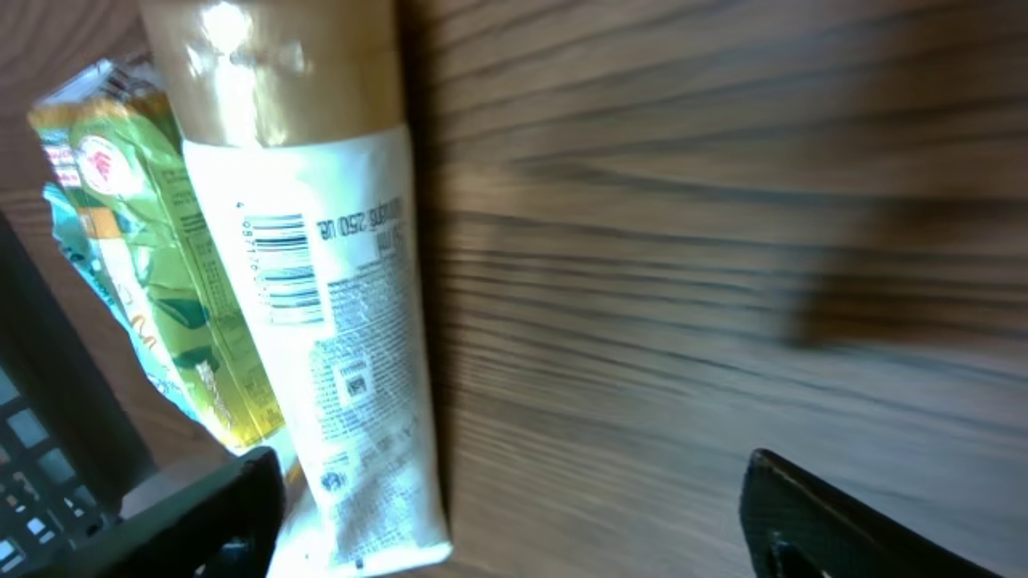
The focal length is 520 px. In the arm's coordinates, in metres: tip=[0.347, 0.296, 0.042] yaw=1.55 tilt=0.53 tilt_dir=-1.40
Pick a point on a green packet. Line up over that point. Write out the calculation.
Green packet: at (101, 122)
Where the gripper would land: (605, 342)
Gap right in the picture ≈ -0.120 m
Gap up in the picture ≈ 0.049 m
Picture right, in the arm's axes = (cos(yaw), sin(yaw)) = (cos(1.55), sin(1.55)) = (0.021, 1.000)
Picture up, in the arm's axes = (-sin(yaw), cos(yaw)) = (-1.000, 0.021)
Move = gap right × picture right + gap up × picture up = -0.120 × (0.021, 1.000) + 0.049 × (-1.000, 0.021) = (-0.052, -0.119) m
New position = tip + move = (0.347, 0.296) + (-0.052, -0.119) = (0.295, 0.177) m
Length of the move = √((-0.052)² + (-0.119)²) = 0.130 m
Lined up to begin with (within 0.02 m)? 0.130 ≥ 0.02, so no
